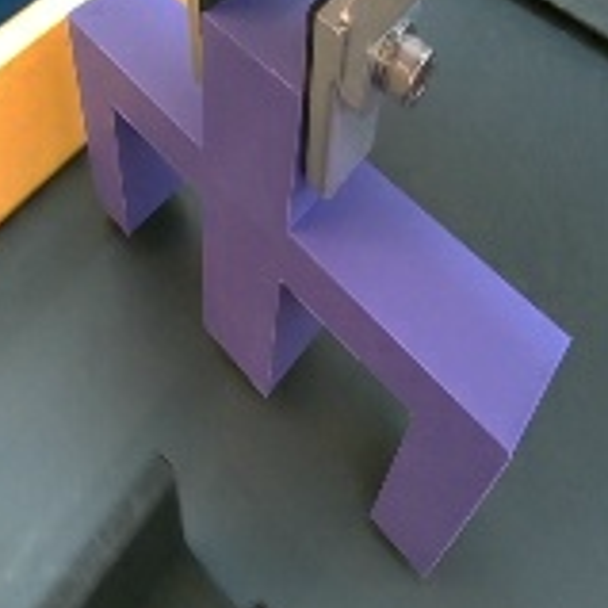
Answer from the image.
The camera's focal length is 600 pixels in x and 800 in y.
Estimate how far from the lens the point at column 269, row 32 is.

approx. 13.2 centimeters

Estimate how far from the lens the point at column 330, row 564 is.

approx. 19.2 centimeters

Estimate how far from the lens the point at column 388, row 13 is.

approx. 10.6 centimeters

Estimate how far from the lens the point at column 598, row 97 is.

approx. 29.9 centimeters

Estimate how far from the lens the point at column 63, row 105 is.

approx. 22.7 centimeters

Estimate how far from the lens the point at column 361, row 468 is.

approx. 20.6 centimeters

